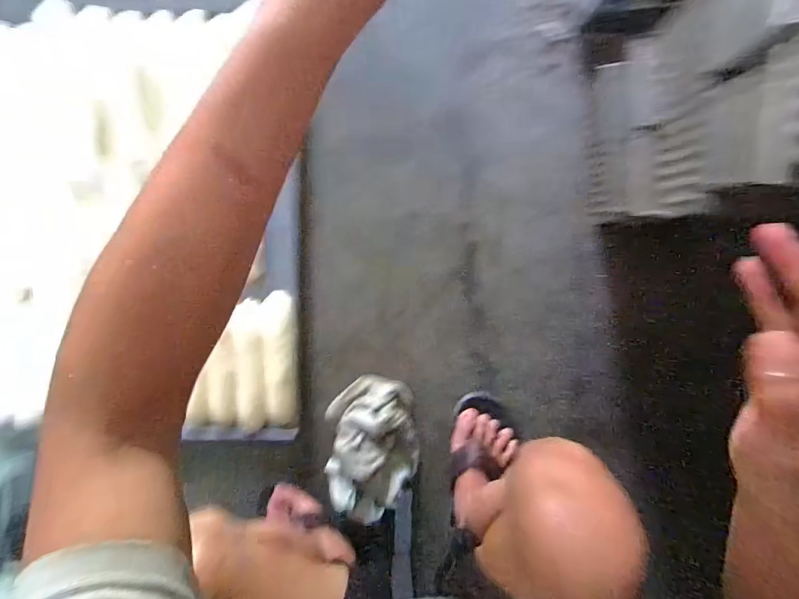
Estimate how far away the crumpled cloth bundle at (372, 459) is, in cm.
64.3
